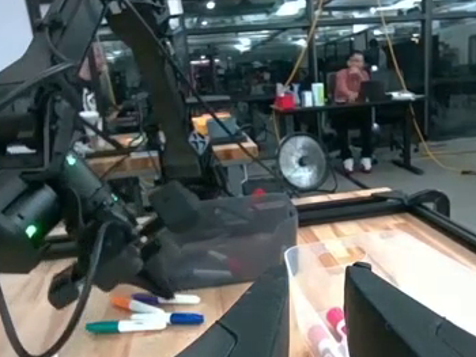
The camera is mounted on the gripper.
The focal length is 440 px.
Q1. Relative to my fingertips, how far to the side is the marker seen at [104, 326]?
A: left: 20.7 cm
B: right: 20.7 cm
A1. A: left: 20.7 cm

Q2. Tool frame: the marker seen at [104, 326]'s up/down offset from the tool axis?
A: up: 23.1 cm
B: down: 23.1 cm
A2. B: down: 23.1 cm

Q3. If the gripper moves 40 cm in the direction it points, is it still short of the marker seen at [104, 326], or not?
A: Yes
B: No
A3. B: No

